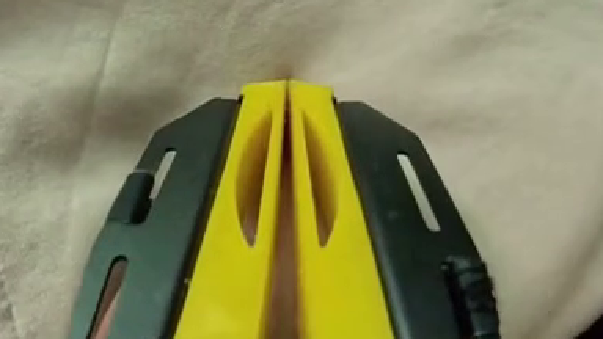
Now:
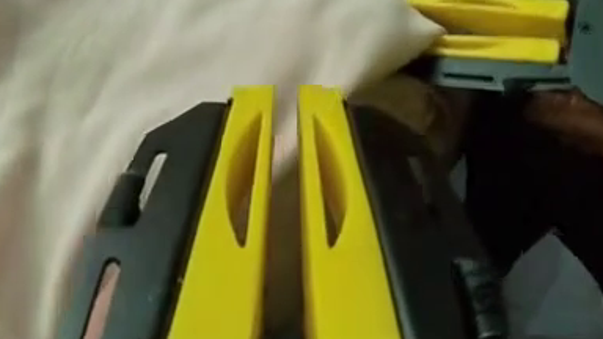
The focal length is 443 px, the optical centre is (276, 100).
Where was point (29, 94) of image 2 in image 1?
[158, 64]
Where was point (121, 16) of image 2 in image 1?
out of view
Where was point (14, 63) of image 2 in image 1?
out of view
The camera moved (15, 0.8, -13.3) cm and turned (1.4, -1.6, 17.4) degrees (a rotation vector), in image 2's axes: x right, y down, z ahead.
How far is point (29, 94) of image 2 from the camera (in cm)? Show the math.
Match in image 1: (158, 64)
Lens distortion: too large to triangulate
Depth by eye: about 32.2 cm
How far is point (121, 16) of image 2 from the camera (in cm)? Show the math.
Match in image 1: out of view, so can't triangulate
Depth by eye: about 35.2 cm
